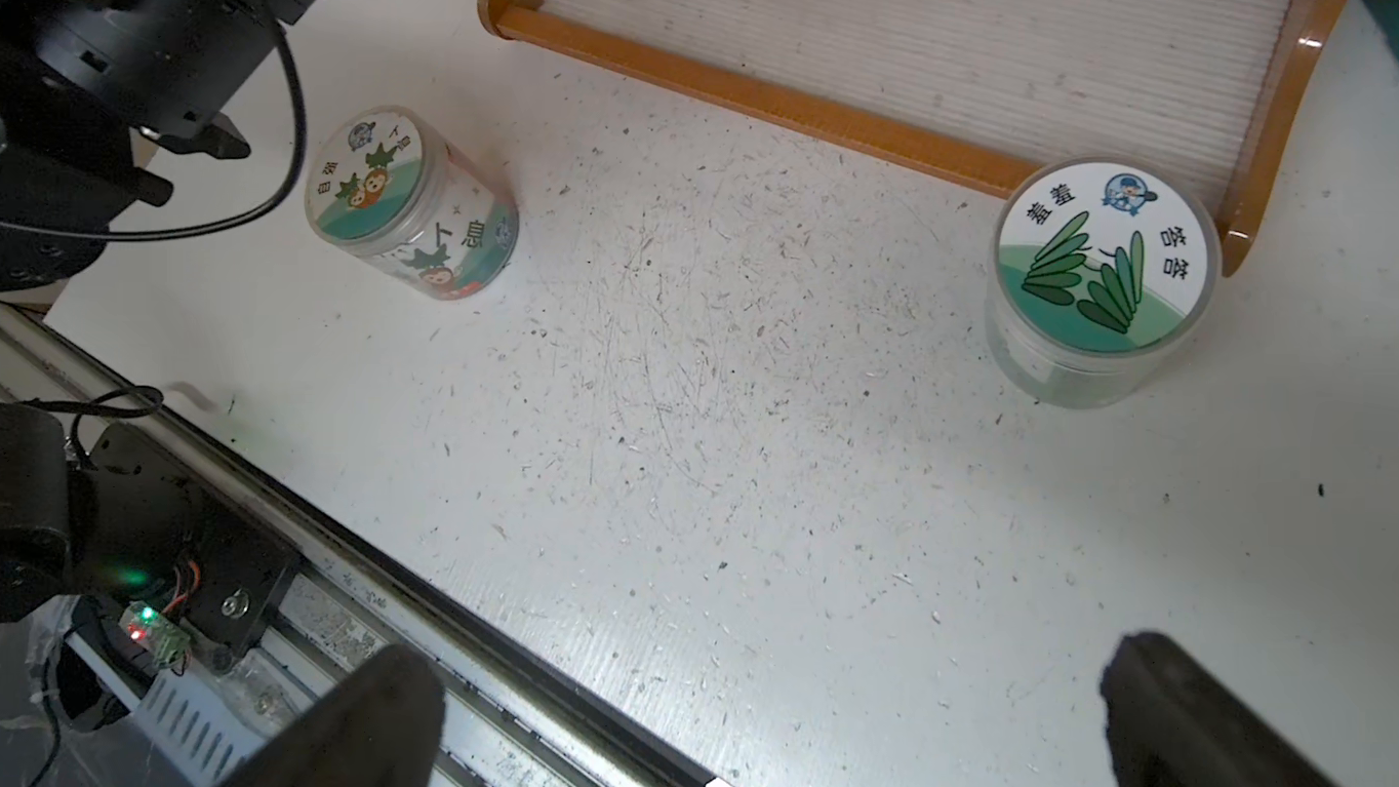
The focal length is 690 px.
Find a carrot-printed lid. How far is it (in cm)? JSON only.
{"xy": [399, 194], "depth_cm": 38.1}
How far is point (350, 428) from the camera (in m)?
0.444
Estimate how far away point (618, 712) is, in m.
0.357
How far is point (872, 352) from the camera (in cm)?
37.3
